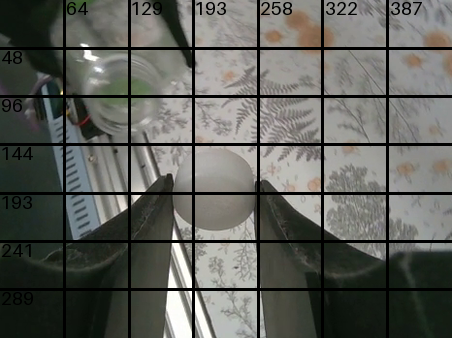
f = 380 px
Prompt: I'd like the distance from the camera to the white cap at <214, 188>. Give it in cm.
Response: Around 13.8 centimeters

